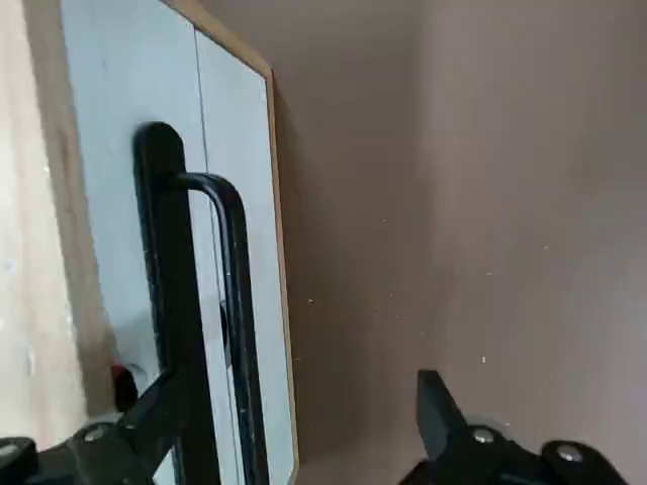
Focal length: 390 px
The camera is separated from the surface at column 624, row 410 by 27.5 cm.
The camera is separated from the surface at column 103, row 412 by 11.3 cm.
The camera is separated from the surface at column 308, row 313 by 31.6 cm.
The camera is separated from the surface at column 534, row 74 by 25.2 cm.
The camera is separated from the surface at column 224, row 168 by 20.7 cm.
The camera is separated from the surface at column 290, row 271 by 31.3 cm.
